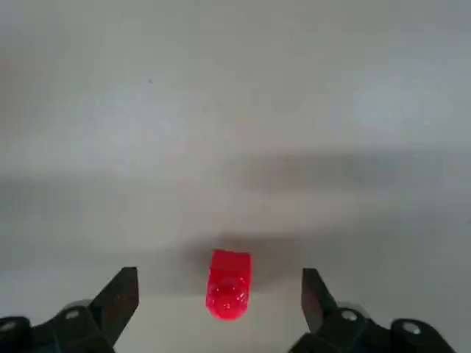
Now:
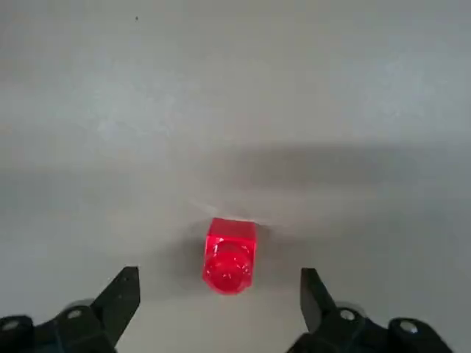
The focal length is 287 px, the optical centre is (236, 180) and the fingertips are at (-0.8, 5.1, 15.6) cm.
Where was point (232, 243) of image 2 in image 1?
[230, 275]
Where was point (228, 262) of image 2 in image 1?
[227, 293]
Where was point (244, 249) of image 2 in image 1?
[241, 280]
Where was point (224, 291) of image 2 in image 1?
[224, 318]
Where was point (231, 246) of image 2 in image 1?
[230, 278]
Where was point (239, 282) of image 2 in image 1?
[237, 309]
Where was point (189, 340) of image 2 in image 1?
out of view
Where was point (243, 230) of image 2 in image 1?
[240, 261]
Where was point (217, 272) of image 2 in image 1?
[218, 302]
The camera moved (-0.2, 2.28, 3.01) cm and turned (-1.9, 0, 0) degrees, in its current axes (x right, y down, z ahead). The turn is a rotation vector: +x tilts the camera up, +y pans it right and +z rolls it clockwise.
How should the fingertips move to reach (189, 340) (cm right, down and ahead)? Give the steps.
In image 1: out of view, so can't triangulate
Depth by eye ≈ 21.8 cm
Right of the camera = (x - centre x) * depth / focal length = (189 - 236) * 21.8 / 287 = -3.6 cm
Down from the camera = (y - centre y) * depth / focal length = (340 - 180) * 21.8 / 287 = 12.2 cm
Offset = (right, down, depth) - fingertips = (-3.6, 12.2, 21.8) - (-0.8, 5.1, 15.6) = (-2.8, 7.1, 6.2) cm
Between the fingers? no
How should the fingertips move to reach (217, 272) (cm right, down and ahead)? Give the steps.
In image 1: (218, 302)
Lens distortion: small
Without the rotation = (218, 302) rotated by (1.9, 0, 0) degrees = (218, 291)
Parallax in y = 291 - 272 = 19 px
Pixels from centre = 291 - 180 = 111 px
Depth = (focal length * move down - pixels from centre * move ahead) / parallax = (287 * 2.28 - 111 * 3.01) / 19 = (654.36 - 334.11) / 19 = 320.25 / 19 = 16.9 cm
Right of the camera = (x - centre x) * depth / focal length = (217 - 236) * 16.9 / 287 = -1.1 cm
Down from the camera = (y - centre y) * depth / focal length = (272 - 180) * 16.9 / 287 = 5.4 cm
Offset = (right, down, depth) - fingertips = (-1.1, 5.4, 16.9) - (-0.8, 5.1, 15.6) = (-0.3, 0.3, 1.3) cm
Between the fingers? maybe
